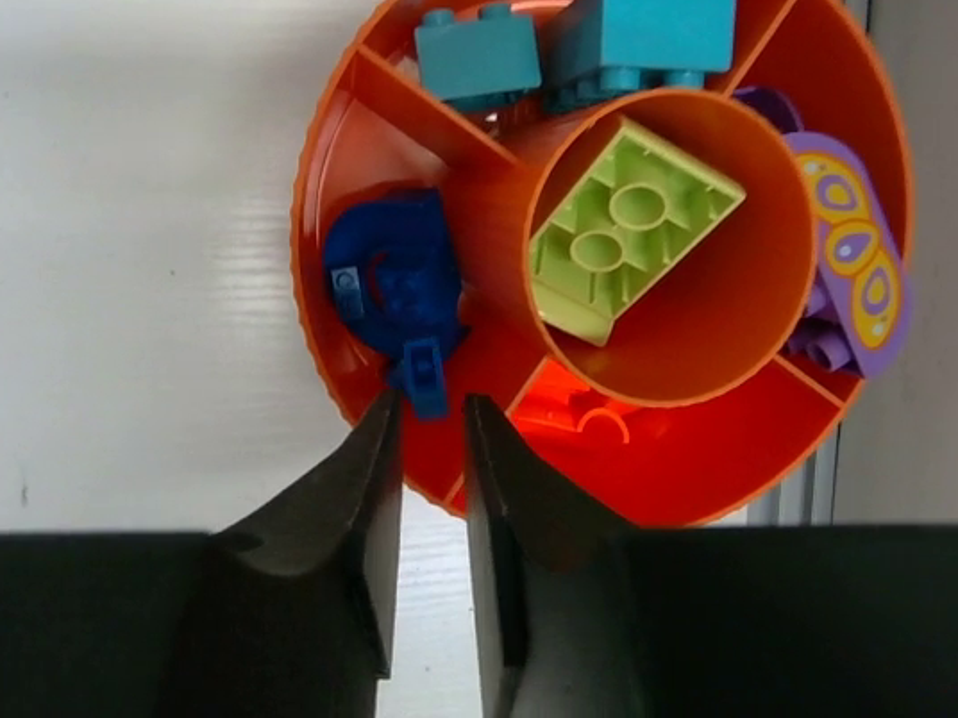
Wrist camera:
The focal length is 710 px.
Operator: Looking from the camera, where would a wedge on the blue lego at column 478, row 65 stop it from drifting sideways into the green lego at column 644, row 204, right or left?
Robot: Right.
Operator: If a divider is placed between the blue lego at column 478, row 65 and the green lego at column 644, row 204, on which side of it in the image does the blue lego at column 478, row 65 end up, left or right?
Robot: Left.
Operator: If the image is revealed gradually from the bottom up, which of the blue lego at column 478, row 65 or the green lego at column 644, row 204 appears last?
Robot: The blue lego.
